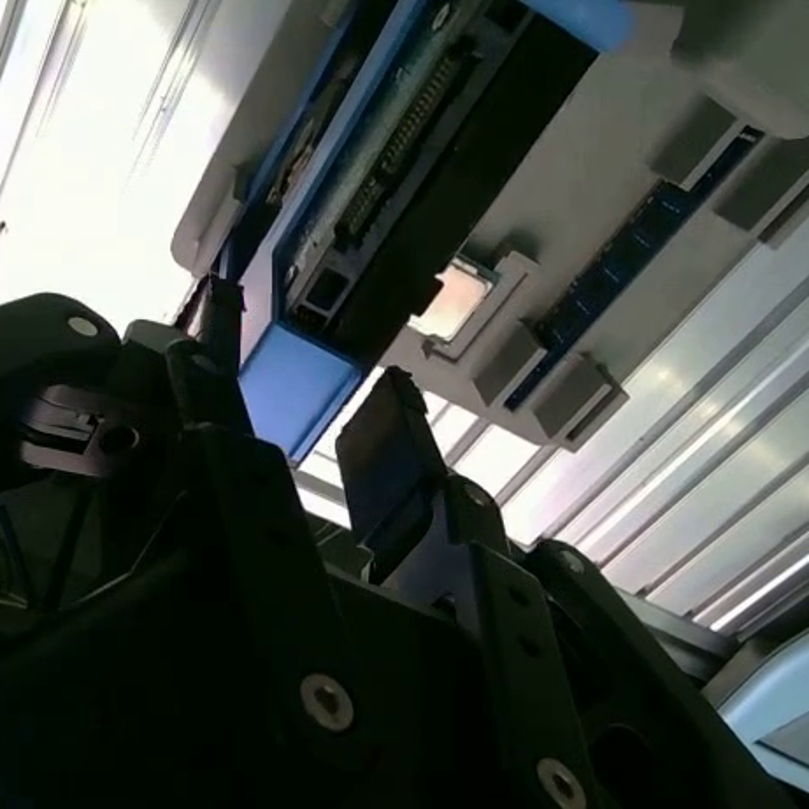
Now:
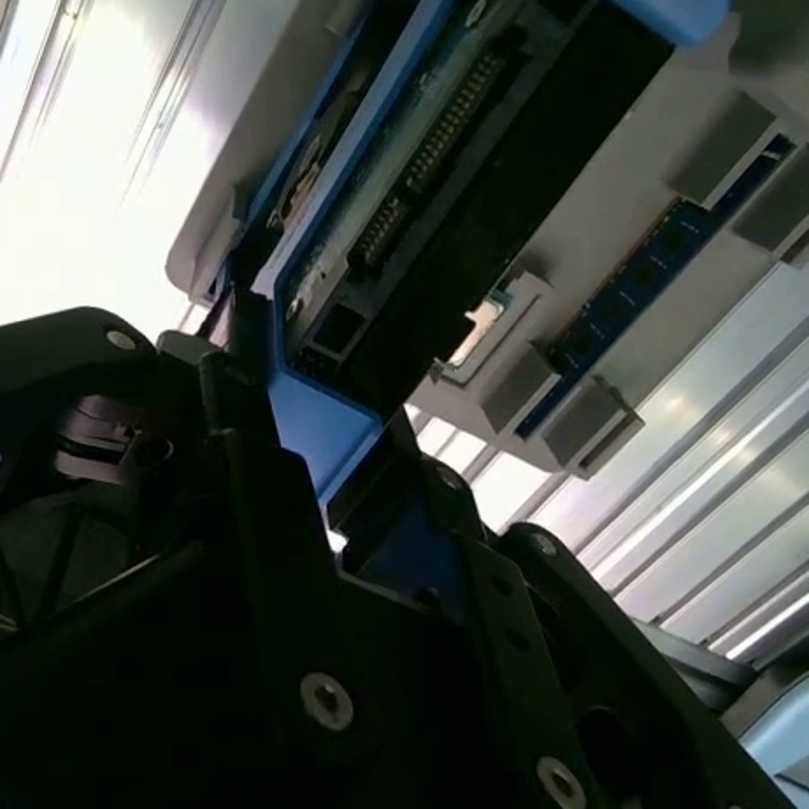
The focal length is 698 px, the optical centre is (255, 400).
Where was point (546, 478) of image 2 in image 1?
[535, 450]
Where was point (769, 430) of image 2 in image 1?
[755, 403]
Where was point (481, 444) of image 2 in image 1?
[473, 418]
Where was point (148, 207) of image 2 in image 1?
[153, 188]
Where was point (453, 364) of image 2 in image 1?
[443, 338]
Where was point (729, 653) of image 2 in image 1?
[713, 625]
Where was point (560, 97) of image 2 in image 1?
[512, 84]
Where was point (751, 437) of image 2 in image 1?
[737, 410]
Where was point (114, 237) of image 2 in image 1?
[121, 217]
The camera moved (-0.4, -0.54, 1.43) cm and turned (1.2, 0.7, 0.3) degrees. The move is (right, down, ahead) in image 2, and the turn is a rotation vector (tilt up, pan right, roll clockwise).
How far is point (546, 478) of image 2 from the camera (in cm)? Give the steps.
Same point in image 1: (535, 450)
Lens distortion: small
Corrected for the turn = (535, 450) rotated by (-1.2, -0.7, -0.3) degrees = (526, 463)
Parallax in x = 526 - 546 = -20 px
Pixels from centre = 526 - 255 = 271 px
Depth = (focal length × move right - pixels from centre × move ahead) / parallax = (698 × (-0.4) - 271 × 1.43) / (-20) = (-279.2 - 387.53) / (-20) = -666.73 / (-20) = 33.3 cm
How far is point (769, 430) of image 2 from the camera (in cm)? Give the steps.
Same point in image 1: (755, 403)
Lens distortion: too large to triangulate
Estimated depth ≈ 32.3 cm
